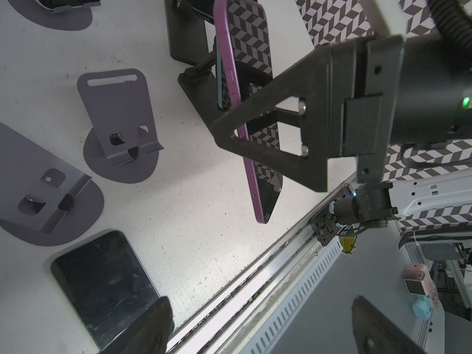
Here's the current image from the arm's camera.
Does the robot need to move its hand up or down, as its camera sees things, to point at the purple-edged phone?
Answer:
up
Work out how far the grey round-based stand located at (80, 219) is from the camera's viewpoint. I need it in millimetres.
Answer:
about 239 mm
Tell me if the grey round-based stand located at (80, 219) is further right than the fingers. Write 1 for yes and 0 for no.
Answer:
0
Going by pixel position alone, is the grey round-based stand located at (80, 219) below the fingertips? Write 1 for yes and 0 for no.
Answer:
0
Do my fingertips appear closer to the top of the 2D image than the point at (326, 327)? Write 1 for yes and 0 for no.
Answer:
1
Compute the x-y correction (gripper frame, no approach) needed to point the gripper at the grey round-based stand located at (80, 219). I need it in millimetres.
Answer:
left: 210 mm, then down: 50 mm
